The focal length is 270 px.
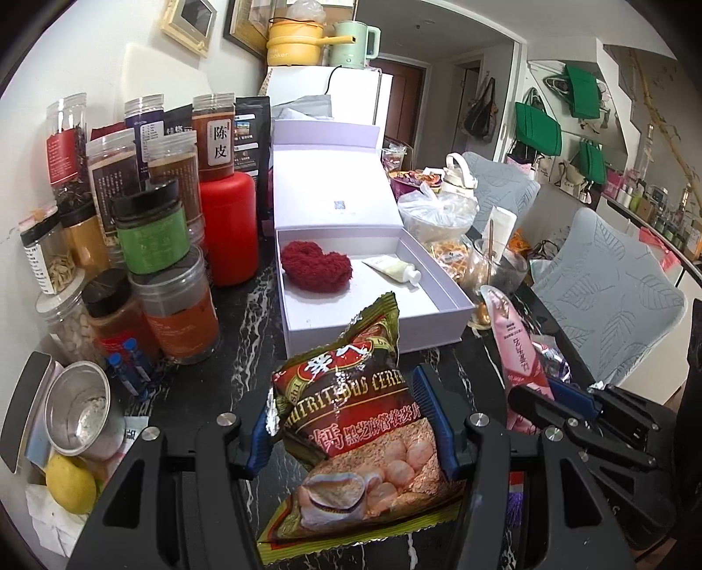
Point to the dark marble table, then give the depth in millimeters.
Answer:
(245, 332), 309 millimeters

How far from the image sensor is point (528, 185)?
1.941 feet

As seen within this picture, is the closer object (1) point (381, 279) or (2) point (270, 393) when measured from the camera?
(2) point (270, 393)

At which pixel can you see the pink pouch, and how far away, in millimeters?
(518, 346), 149 millimeters

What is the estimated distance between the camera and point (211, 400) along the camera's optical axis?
0.231m

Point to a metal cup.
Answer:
(80, 412)

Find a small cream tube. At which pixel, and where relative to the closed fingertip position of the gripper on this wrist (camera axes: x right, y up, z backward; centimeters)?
[392,268], offset (6.8, 7.8, -28.7)

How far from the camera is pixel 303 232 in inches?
16.44

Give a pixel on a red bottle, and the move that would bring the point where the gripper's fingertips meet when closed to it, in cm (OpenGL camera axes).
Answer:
(227, 227), offset (-15.8, 12.5, -18.6)

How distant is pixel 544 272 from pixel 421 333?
0.608 metres

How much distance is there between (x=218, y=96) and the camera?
0.764 ft

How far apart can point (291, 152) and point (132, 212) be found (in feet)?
1.275

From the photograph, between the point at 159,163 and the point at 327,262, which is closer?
the point at 159,163

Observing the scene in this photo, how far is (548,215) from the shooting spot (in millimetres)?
1841

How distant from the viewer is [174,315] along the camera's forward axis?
0.218 metres

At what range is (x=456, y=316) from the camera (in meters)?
0.302

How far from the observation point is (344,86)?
0.835 metres

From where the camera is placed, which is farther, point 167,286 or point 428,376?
point 167,286

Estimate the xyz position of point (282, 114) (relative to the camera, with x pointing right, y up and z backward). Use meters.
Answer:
(-0.172, 0.466, -0.559)

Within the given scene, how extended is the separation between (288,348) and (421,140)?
390.3 centimetres

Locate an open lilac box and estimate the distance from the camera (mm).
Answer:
(420, 322), 289 mm

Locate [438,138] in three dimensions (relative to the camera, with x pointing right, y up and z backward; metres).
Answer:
(1.141, 2.019, -2.880)

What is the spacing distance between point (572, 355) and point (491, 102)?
2.301 metres
